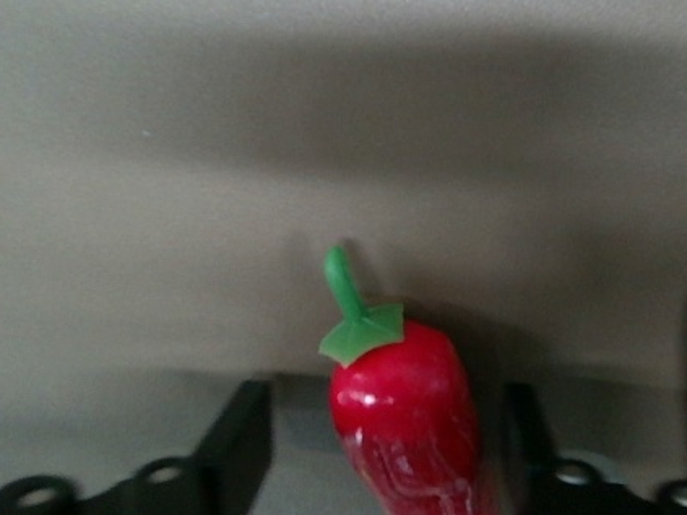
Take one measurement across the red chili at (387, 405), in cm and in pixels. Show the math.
Actual span ≈ 3.1 cm
Endpoints: (330, 415), (471, 393)
Span in the image = √((471 − 330)² + (415 − 393)²) = 143 px
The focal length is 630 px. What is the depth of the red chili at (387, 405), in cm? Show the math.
Distance = focal length × actual span / span in the image = 630 × 3.1 / 143 = 13.7 cm
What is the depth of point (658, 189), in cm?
13.9
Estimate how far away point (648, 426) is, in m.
0.16
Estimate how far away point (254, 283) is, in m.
0.14
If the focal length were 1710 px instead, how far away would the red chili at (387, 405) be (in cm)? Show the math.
Distance = focal length × actual span / span in the image = 1710 × 3.1 / 143 = 37.1 cm
